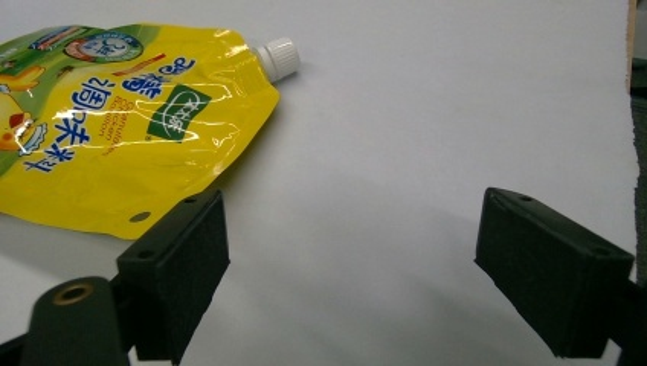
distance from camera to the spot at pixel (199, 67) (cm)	18.1
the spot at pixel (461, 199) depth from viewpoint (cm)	14.4
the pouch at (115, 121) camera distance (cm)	16.3
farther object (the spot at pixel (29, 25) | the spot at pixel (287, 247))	spot at pixel (29, 25)
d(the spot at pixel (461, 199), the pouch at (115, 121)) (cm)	16.8
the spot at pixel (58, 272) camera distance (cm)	13.8
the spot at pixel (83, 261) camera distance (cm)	14.0
